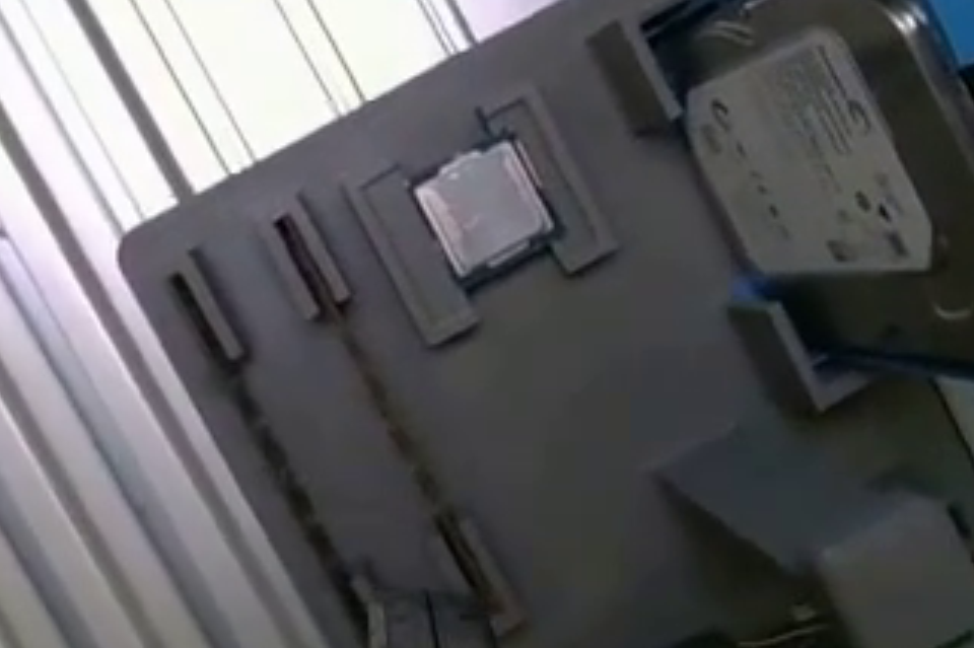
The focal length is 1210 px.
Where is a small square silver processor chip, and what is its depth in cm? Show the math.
Pixel: (482, 205)
Opposite edges: (459, 156), (511, 259)
Size in the image = √((511 - 459)² + (259 - 156)²) = 115 px
Physical size ≈ 3.5 cm
Distance from the camera = focal length · physical size / size in the image = 1210 · 3.5 / 115 = 36.8 cm
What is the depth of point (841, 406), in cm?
37.6
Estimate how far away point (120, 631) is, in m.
0.39
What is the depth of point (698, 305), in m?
0.37
